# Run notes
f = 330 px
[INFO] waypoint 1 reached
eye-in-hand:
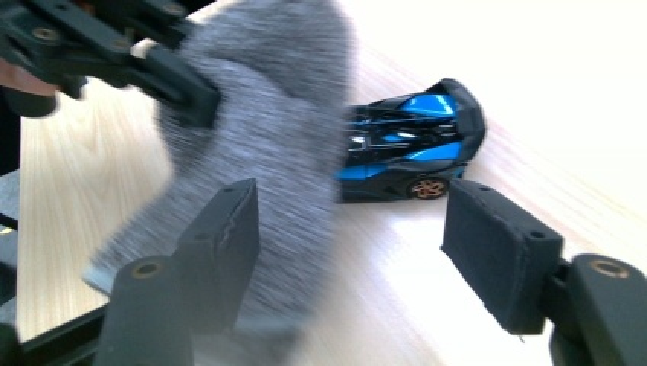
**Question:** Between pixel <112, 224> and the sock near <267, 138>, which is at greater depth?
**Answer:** Pixel <112, 224>.

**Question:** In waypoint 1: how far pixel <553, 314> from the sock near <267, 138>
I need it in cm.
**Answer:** 11.9 centimetres.

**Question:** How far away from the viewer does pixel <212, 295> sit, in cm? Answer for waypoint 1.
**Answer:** 6.9 centimetres.

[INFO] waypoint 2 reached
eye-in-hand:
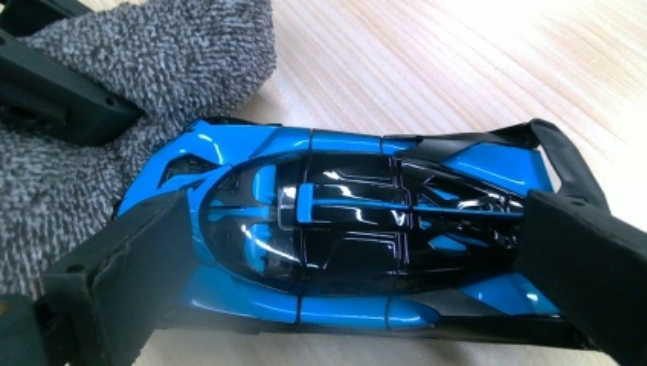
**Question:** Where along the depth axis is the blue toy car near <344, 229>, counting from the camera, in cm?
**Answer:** 8.9 centimetres.

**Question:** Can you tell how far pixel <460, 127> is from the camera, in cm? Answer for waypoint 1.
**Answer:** 17.9 centimetres.

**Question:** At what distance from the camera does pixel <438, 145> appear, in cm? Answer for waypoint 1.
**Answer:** 18.0 centimetres.

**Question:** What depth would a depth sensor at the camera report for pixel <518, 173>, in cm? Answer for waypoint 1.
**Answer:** 19.0 centimetres.

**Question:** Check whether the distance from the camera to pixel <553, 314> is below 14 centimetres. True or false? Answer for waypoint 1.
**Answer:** True.

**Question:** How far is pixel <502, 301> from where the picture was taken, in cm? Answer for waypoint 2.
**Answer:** 8.7 centimetres.

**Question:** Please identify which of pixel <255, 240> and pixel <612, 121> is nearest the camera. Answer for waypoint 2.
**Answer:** Pixel <255, 240>.

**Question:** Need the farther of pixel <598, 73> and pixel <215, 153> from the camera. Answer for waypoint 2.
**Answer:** Pixel <598, 73>.

